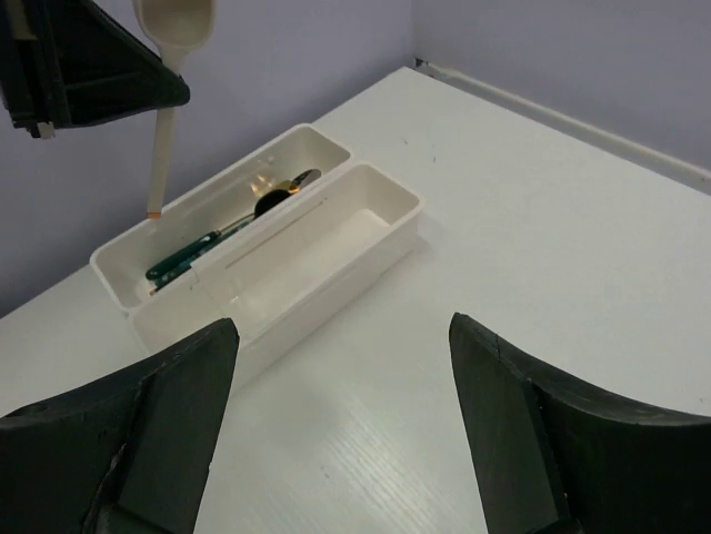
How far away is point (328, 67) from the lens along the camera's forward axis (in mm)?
610

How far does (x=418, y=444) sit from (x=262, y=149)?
1.104ft

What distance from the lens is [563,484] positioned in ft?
0.223

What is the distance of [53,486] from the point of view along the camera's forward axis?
0.061 metres

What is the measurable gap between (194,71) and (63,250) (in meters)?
0.256

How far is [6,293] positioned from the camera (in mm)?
488

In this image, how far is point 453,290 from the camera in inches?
16.20

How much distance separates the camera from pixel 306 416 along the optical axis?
14.05 inches

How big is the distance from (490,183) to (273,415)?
1.095 ft

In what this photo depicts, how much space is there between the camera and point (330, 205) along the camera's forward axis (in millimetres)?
450

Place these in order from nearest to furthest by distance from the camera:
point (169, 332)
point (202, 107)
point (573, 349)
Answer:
point (573, 349) < point (169, 332) < point (202, 107)

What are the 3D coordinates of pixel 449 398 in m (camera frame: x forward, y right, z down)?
(0.351, 0.073, 0.103)

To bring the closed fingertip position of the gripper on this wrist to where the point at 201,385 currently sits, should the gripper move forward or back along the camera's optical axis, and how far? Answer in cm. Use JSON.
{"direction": "back", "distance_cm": 3.4}

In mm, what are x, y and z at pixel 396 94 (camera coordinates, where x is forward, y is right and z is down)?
(622, 55, -250)

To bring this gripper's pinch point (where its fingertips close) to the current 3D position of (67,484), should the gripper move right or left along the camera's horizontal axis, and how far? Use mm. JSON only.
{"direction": "left", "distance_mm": 37}

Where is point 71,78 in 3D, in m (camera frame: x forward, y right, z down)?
(0.229, -0.151, -0.101)

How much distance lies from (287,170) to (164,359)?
0.435 m

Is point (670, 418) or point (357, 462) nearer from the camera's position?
point (670, 418)

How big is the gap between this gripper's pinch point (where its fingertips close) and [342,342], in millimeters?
249

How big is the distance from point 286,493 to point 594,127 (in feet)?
1.759

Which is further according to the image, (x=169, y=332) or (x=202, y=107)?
(x=202, y=107)

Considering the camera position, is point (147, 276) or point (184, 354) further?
point (147, 276)

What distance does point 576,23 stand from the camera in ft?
1.591

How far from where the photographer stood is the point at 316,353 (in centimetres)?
39.0

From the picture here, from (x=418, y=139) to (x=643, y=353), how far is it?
345 mm

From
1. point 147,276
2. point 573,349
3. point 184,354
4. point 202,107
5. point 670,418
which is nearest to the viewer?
point 670,418

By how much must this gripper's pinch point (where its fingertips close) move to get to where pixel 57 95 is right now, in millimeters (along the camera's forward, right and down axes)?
(69, -146, -107)
